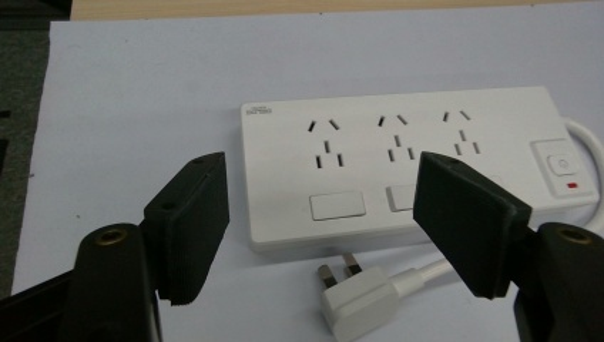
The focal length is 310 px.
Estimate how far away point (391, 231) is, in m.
0.169
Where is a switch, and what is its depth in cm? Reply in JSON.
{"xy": [332, 205], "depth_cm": 16.6}
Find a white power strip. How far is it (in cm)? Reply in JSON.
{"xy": [332, 148], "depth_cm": 17.9}
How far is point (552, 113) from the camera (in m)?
0.203
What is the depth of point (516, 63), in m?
0.250
